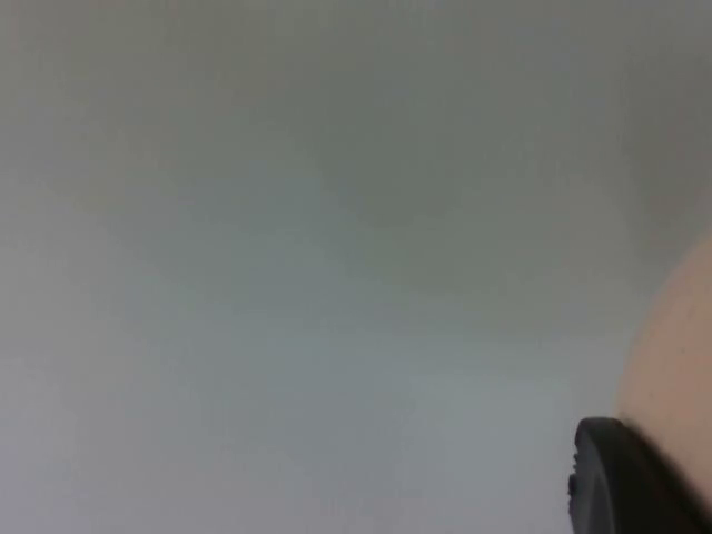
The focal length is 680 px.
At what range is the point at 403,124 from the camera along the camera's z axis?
0.22 metres

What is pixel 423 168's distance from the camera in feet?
0.73

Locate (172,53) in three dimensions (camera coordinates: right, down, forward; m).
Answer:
(-0.056, -0.068, 0.207)

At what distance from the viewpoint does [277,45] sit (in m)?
0.21

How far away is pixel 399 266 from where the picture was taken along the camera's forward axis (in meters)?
0.23

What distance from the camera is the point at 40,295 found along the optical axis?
21.7 centimetres

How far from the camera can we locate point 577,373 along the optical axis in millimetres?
246

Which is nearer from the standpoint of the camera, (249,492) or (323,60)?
(323,60)

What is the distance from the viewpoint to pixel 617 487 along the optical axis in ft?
0.30

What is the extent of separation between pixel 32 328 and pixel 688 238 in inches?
8.66

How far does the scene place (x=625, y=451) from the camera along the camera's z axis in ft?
0.34

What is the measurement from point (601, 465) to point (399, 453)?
149 millimetres

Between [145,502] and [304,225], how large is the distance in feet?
0.36

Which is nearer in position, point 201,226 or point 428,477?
point 201,226

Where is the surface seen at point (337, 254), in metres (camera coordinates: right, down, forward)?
(-0.008, -0.008, 0.226)

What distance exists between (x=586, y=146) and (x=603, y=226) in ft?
0.09

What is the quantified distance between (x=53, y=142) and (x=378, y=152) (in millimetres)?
99

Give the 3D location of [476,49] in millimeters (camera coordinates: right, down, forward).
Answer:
(37, -73, 217)

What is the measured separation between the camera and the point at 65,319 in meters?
0.22

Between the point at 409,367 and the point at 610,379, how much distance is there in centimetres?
7.4
